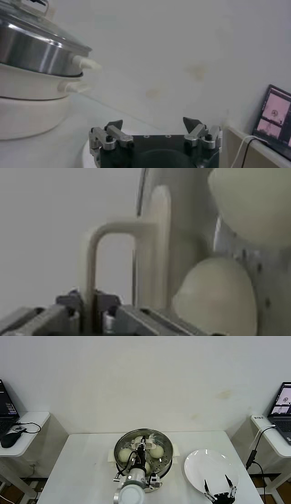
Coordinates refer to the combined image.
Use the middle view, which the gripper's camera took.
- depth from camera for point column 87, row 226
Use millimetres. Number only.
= 521
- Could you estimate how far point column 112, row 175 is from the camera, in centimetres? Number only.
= 52.1
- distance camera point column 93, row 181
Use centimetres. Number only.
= 51.6
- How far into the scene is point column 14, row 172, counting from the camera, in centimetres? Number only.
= 48.9
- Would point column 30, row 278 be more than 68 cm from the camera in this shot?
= No.
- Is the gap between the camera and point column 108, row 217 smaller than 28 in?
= Yes.
